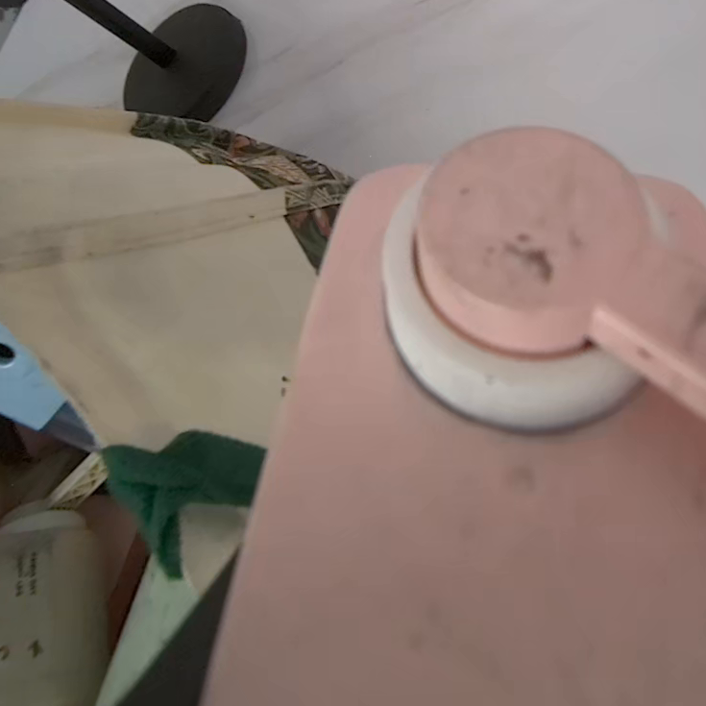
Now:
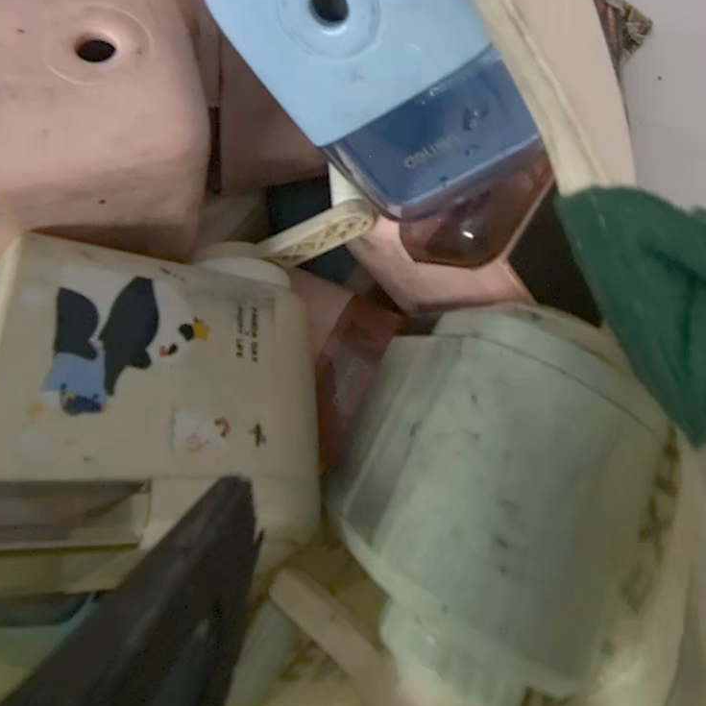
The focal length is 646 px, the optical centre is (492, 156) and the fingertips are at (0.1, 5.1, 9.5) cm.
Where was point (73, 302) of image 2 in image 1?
out of view
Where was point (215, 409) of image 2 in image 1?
out of view
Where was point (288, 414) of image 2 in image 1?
[65, 624]
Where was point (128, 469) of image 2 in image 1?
out of view
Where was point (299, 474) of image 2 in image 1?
[75, 666]
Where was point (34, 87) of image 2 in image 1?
out of view
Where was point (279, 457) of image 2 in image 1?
[54, 660]
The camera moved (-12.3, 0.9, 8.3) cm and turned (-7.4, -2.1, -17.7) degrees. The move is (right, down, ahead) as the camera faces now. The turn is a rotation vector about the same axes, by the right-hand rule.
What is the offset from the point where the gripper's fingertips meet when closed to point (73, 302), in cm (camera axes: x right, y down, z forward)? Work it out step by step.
Match in image 1: out of view, so can't triangulate
Depth ~ 14.1 cm
Right of the camera ~ -9.2 cm
Down from the camera ~ 3.0 cm
Offset = (right, down, depth) - fingertips = (-9.2, 3.0, 14.1) - (0.1, 5.1, 9.5) = (-9.3, -2.1, 4.6) cm
If I closed now, would that point be between the fingertips? no
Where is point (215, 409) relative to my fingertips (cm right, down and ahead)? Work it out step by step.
Match in image 1: out of view, so can't triangulate
Depth ~ 15.1 cm
Right of the camera ~ -6.5 cm
Down from the camera ~ 5.5 cm
Offset = (right, down, depth) - fingertips = (-6.5, 5.5, 15.1) - (0.1, 5.1, 9.5) = (-6.6, 0.4, 5.6) cm
If I closed now, would that point be between the fingertips? no
